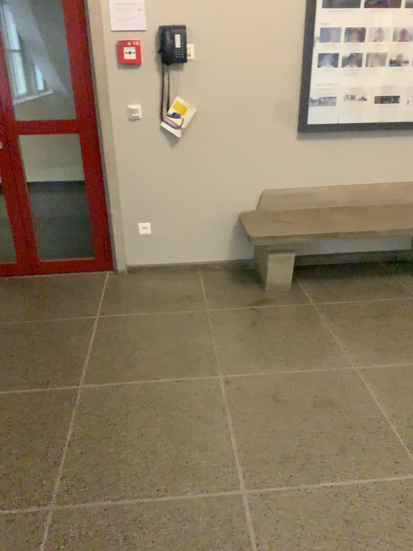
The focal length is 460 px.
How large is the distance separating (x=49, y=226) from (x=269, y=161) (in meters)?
2.29

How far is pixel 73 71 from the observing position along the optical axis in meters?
2.92

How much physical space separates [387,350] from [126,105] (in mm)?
2165

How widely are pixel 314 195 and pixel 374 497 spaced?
2.13 metres

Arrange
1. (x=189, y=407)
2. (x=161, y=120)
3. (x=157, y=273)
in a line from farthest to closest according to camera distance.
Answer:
1. (x=157, y=273)
2. (x=161, y=120)
3. (x=189, y=407)

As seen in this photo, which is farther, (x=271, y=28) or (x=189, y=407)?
(x=271, y=28)

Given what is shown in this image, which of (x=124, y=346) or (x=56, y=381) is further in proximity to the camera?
(x=124, y=346)

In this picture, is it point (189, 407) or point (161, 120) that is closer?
point (189, 407)

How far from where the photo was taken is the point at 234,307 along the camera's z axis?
9.66 feet

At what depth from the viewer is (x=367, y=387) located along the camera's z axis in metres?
2.18

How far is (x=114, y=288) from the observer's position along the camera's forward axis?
3.22 meters

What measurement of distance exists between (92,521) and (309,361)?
1.30 metres

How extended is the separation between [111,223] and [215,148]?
0.91 meters

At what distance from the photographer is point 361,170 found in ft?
10.8

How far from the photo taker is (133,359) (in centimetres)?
244

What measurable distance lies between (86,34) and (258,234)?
1.62 meters

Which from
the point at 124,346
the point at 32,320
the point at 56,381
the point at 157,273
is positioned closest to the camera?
the point at 56,381

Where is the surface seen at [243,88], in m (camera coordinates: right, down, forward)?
(0.24, -1.18, 2.99)

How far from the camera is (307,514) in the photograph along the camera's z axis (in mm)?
1593

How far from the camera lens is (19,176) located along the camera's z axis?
3203 mm

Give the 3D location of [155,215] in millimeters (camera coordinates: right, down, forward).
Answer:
(-366, -391, 3309)

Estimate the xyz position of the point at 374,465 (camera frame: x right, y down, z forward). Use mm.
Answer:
(650, 753, 1767)

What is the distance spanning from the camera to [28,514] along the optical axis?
63.3 inches
